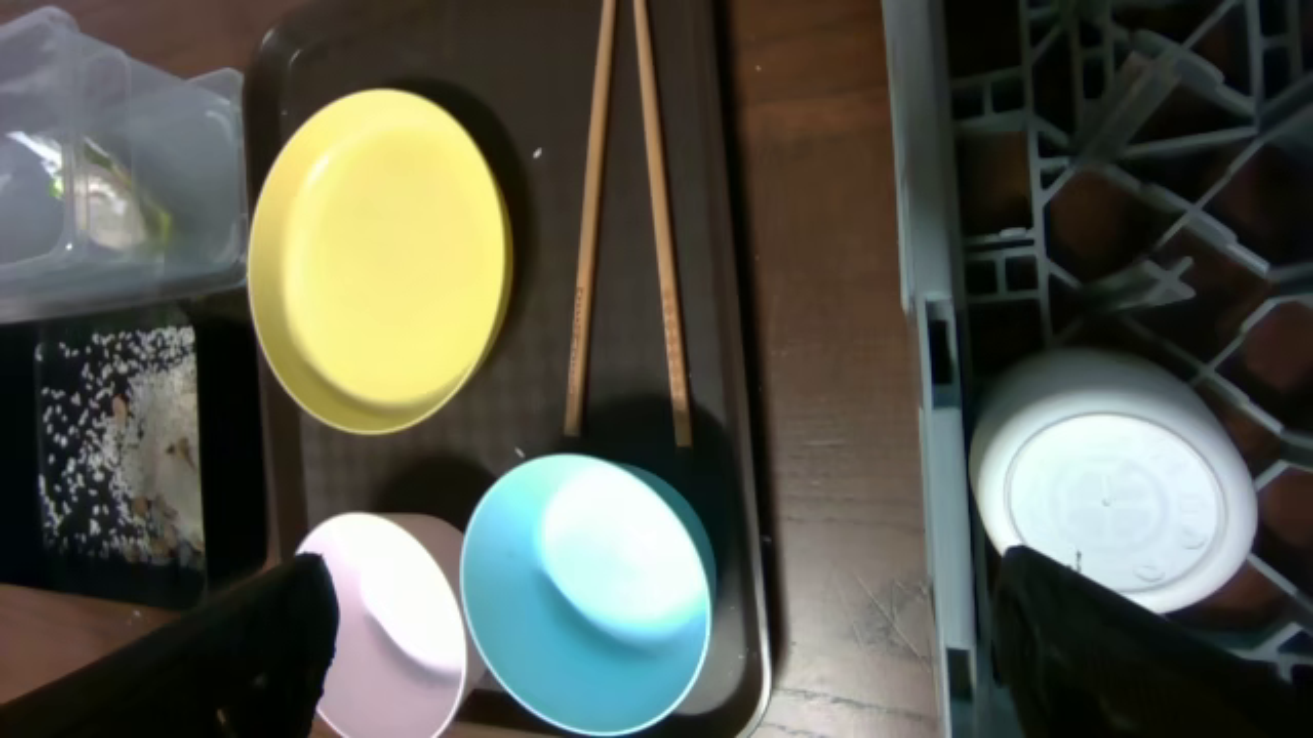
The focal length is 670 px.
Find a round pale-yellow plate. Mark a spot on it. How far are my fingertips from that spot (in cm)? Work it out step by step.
Where the fingertips would meet: at (648, 610), depth: about 9.5 cm
Round pale-yellow plate: at (380, 232), depth: about 37.5 cm
Ahead = object depth - fingertip depth = 37.5 - 9.5 = 28.0 cm
Right of the fingertips: about -15.2 cm
Down from the fingertips: about -11.0 cm
Distance = sqrt(ahead^2 + right^2 + down^2) = sqrt(28.0^2 + (-15.2)^2 + (-11.0)^2) = 33.7 cm
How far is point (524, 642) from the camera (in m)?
0.31
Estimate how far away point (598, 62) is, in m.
0.32
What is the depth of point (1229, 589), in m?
0.23
